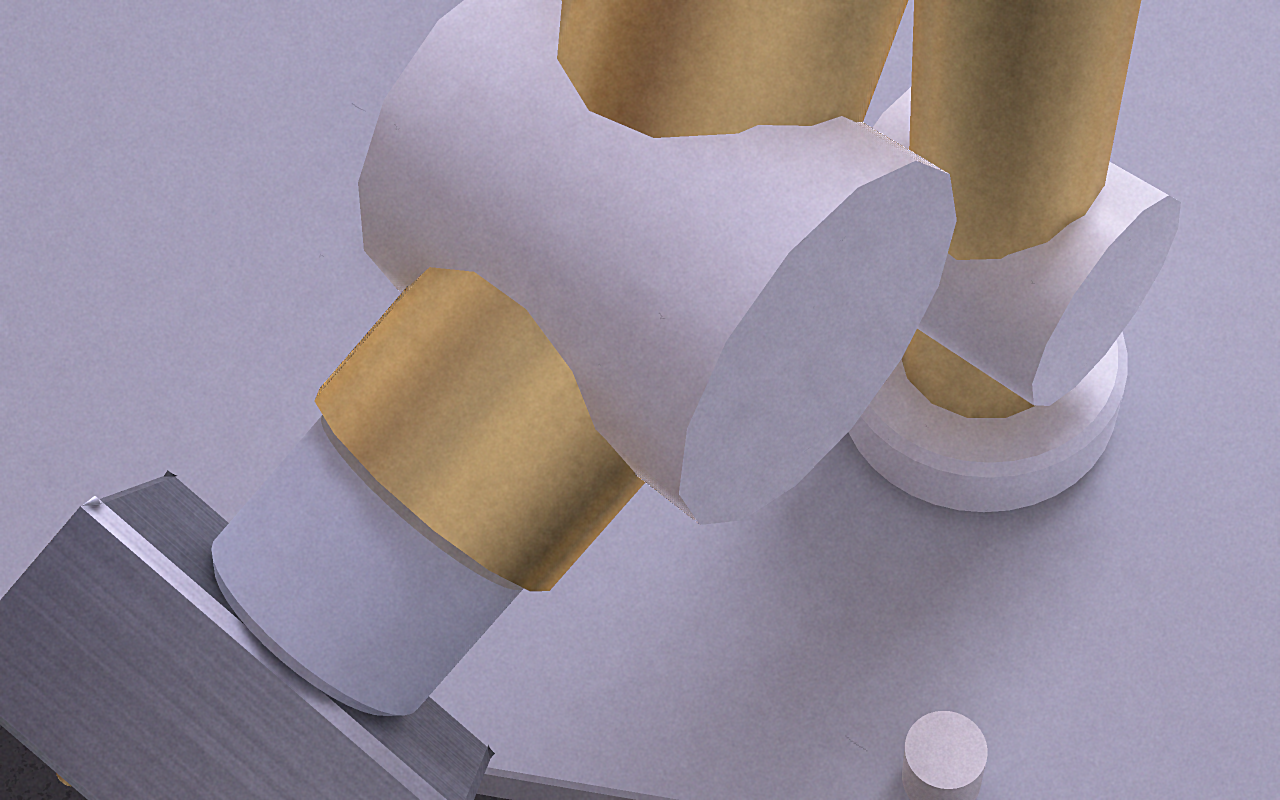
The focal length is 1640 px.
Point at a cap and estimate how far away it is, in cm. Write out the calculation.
Pixel: (944, 758)
Edge pixels: (904, 755), (986, 755)
Size in pixels = 986 - 904 = 82 px
Physical size: about 2.7 cm
Distance = focal length * physical size / size in pixels = 1640 * 2.7 / 82 = 54.0 cm
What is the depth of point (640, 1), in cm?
29.3
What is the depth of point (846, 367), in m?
0.332
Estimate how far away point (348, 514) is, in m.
0.316
